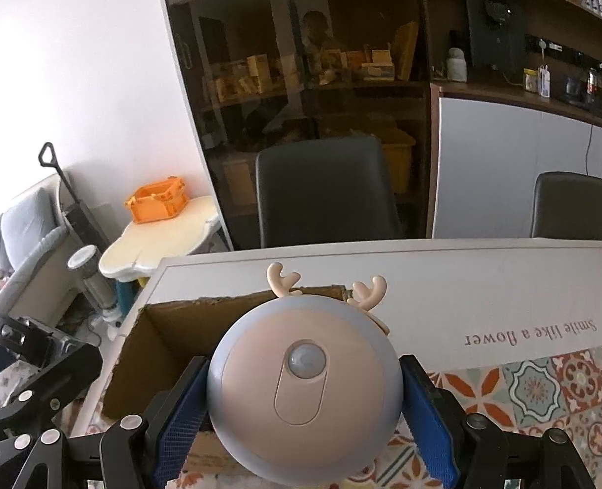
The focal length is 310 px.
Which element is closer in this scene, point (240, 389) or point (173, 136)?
point (240, 389)

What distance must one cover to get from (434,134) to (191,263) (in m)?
0.847

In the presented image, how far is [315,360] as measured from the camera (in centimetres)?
9.2

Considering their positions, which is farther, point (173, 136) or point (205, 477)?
point (173, 136)

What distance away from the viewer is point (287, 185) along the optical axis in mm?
863

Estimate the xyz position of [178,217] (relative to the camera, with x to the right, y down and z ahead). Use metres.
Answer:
(-0.606, -0.147, 1.431)

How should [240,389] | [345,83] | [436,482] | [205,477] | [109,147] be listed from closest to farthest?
1. [240,389]
2. [436,482]
3. [205,477]
4. [345,83]
5. [109,147]

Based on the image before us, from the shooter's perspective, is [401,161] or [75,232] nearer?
[401,161]

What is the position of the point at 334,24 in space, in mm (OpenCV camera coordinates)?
(127, -874, 965)

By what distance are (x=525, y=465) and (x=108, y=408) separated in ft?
0.981

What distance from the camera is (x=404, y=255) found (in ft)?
1.812

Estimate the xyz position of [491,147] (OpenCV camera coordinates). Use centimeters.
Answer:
(62.6, -34.4, 83.9)

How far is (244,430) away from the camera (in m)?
0.083

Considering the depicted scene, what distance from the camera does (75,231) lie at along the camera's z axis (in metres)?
1.465

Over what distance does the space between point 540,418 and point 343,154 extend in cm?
77.6

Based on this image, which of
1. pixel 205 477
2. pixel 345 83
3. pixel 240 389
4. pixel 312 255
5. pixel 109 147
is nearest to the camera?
pixel 240 389

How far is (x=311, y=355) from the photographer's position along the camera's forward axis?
3.65 inches

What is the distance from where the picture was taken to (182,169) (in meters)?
1.516

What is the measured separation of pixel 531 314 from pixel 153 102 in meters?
1.686

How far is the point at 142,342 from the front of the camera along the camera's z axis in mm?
292

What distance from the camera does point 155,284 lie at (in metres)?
0.601

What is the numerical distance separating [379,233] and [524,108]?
68.1 centimetres

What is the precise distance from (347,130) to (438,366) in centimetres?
96.8
